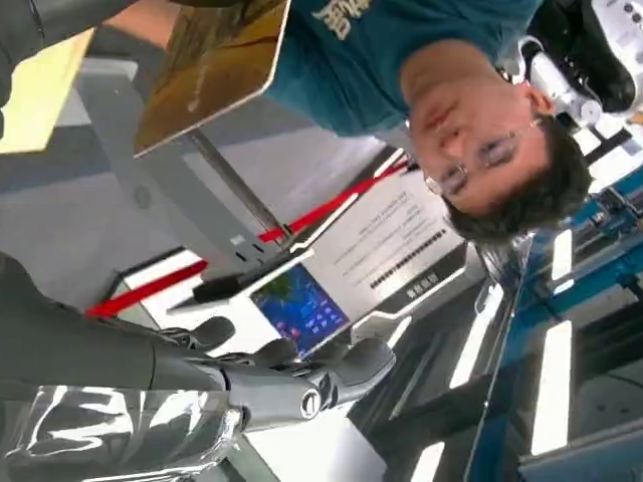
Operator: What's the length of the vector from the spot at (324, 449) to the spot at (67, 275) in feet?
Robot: 7
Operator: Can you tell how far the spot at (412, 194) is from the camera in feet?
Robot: 19
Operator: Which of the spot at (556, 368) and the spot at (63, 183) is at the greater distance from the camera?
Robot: spot at (556, 368)
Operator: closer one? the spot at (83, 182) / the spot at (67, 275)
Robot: spot at (83, 182)
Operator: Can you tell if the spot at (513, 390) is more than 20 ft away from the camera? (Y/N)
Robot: N.
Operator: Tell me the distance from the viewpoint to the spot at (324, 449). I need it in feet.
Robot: 10
